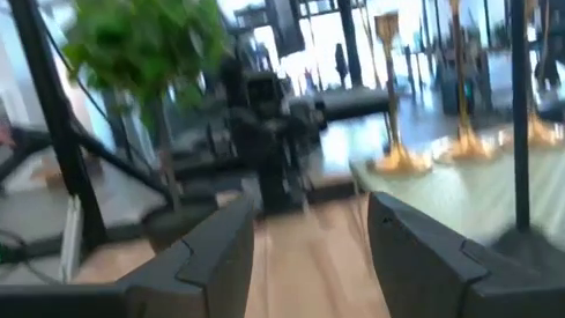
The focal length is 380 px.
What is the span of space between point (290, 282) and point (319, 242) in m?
0.10

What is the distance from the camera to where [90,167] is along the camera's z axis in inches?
28.17

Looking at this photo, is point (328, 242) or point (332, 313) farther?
point (328, 242)

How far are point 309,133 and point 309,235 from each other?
0.642ft

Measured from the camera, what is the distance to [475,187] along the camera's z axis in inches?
12.34

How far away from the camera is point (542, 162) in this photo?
1.116ft

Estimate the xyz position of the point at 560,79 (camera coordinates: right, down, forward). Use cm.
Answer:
(297.0, -85.1, 393.1)

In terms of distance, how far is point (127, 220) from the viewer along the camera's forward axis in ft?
2.61

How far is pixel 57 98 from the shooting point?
0.65 metres

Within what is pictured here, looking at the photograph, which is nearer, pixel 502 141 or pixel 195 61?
pixel 502 141

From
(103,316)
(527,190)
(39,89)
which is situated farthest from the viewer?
(39,89)

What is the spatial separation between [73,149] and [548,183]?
2.313ft

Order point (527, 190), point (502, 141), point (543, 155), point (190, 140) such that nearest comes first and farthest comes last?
point (527, 190) → point (543, 155) → point (502, 141) → point (190, 140)

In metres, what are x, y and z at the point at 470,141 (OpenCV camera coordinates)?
(0.194, -0.018, 0.384)

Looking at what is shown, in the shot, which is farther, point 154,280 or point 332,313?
point 332,313

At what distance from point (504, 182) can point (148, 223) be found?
44.9 cm

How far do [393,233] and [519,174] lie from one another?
117mm

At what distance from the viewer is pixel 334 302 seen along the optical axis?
44.3cm

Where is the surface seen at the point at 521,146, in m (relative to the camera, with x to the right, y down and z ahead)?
(0.110, -0.006, 0.171)

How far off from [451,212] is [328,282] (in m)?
0.24

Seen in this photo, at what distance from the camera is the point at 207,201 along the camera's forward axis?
599mm

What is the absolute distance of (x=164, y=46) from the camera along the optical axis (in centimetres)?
43.1

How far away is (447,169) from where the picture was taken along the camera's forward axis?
366mm
